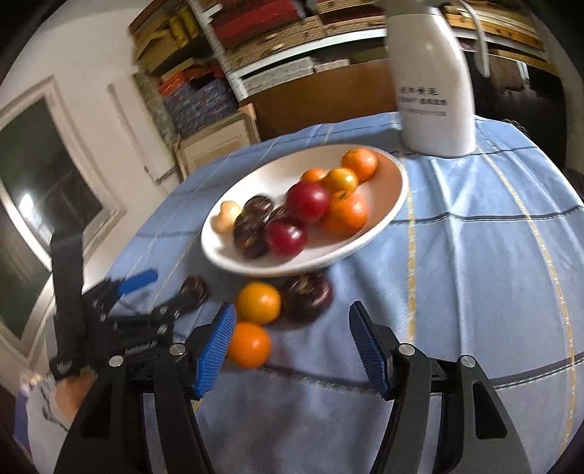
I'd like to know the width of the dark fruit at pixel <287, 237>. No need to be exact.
It's about 4 centimetres across.
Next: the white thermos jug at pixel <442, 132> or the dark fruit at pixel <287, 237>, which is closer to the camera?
Going with the dark fruit.
